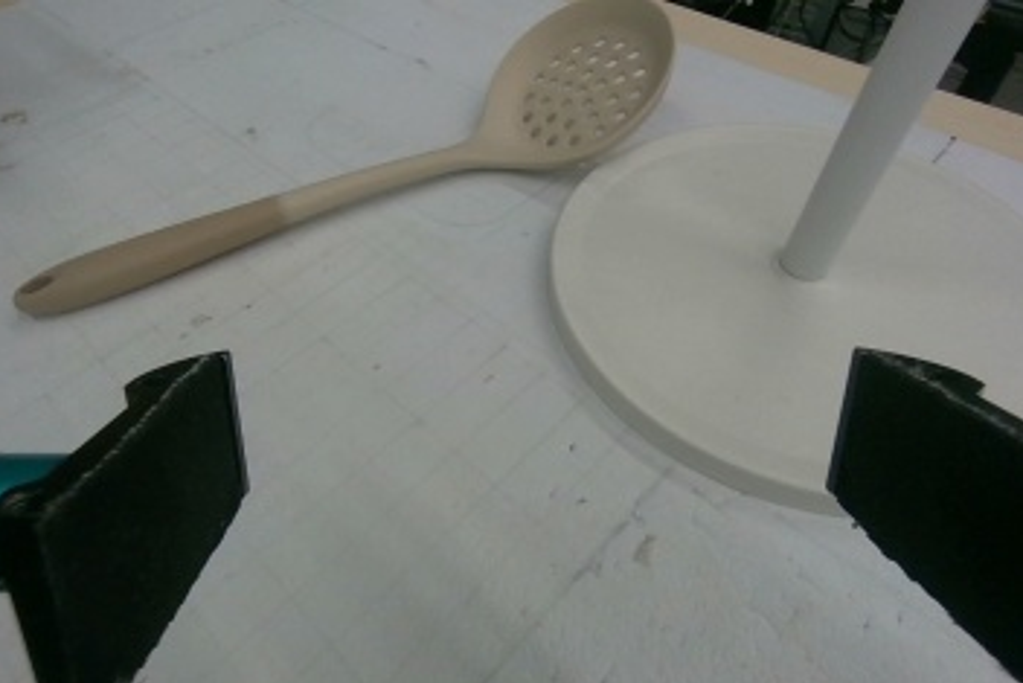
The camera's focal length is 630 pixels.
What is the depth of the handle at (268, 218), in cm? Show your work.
True size ≈ 22.1 cm
Edge pixels: (15, 303), (476, 150)
Size in pixels = sqrt((476 - 15)^2 + (303 - 150)^2) = 486 px
Depth = focal length * true size / size in pixels = 630 * 22.1 / 486 = 28.6 cm
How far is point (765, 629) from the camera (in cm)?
18.2
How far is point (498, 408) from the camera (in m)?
0.23
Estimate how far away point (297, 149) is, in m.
0.35
